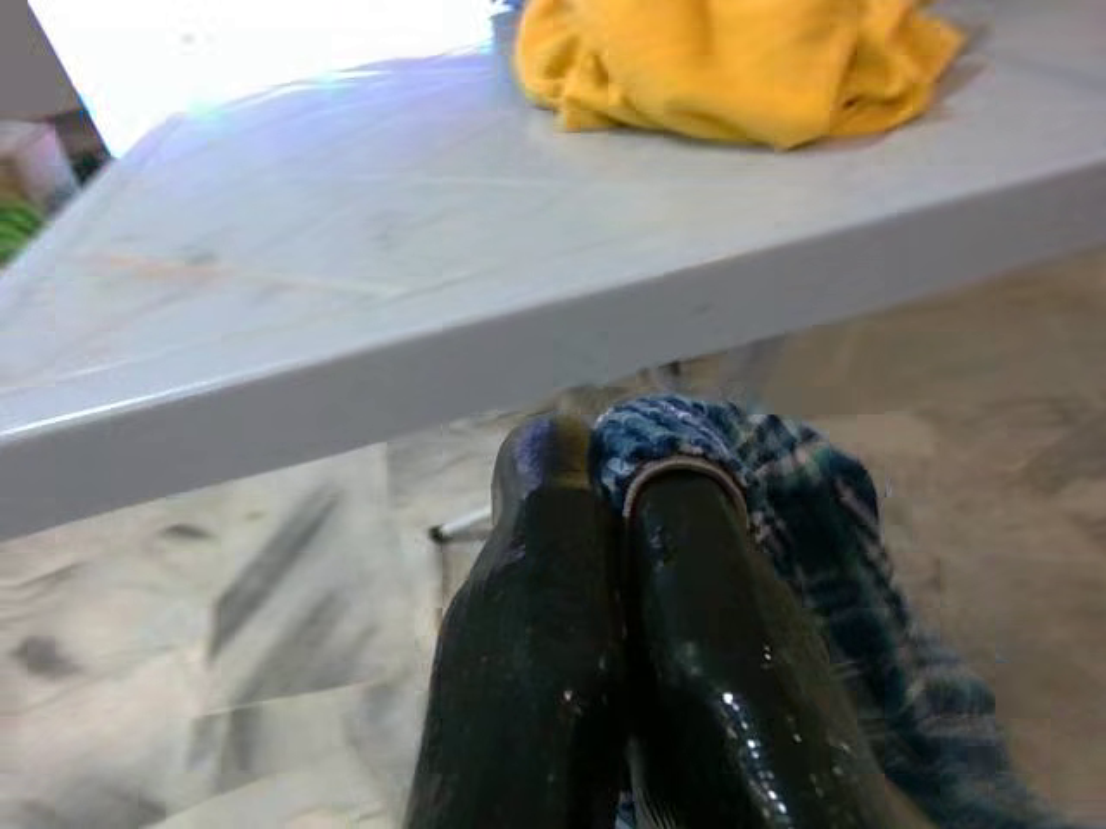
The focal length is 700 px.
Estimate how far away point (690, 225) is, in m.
0.256
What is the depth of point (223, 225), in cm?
34.1
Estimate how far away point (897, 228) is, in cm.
24.5
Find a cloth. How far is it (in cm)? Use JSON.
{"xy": [778, 73], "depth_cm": 28.8}
